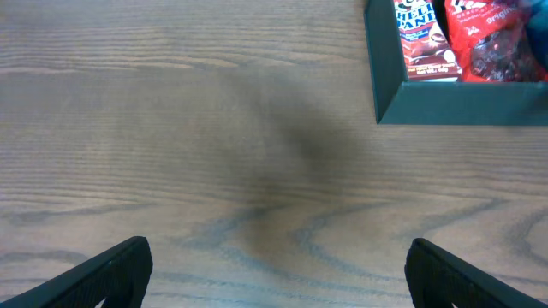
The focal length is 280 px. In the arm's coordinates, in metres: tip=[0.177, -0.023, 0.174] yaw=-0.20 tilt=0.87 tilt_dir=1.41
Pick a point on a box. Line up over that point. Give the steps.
Box: at (412, 102)
Spot straight below the gripper: (281, 267)
Error right in the picture ~ 0.129 m
Error up in the picture ~ 0.151 m
Picture right, in the arm's axes = (cos(yaw), sin(yaw)) = (cos(-0.20), sin(-0.20)) = (0.980, -0.199)
Picture up, in the arm's axes = (-sin(yaw), cos(yaw)) = (0.199, 0.980)
Move = error right * picture right + error up * picture up = 0.129 * (0.980, -0.199) + 0.151 * (0.199, 0.980) = (0.156, 0.122) m
Goal = tip + move = (0.177, -0.023) + (0.156, 0.122) = (0.333, 0.099) m
Distance to move = sqrt(0.156**2 + 0.122**2) = 0.198 m
Lined up to begin with (within 0.02 m)? 0.198 >= 0.02, so no
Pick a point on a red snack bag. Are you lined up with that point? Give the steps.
Red snack bag: at (485, 21)
Spot straight below the gripper: (281, 267)
Error right in the picture ~ 0.234 m
Error up in the picture ~ 0.262 m
Picture right, in the arm's axes = (cos(yaw), sin(yaw)) = (cos(-0.20), sin(-0.20)) = (0.980, -0.199)
Picture up, in the arm's axes = (-sin(yaw), cos(yaw)) = (0.199, 0.980)
Move = error right * picture right + error up * picture up = 0.234 * (0.980, -0.199) + 0.262 * (0.199, 0.980) = (0.281, 0.210) m
Goal = tip + move = (0.177, -0.023) + (0.281, 0.210) = (0.458, 0.187) m
Distance to move = sqrt(0.281**2 + 0.210**2) = 0.351 m
Lined up (within 0.02 m)? 0.351 >= 0.02, so no
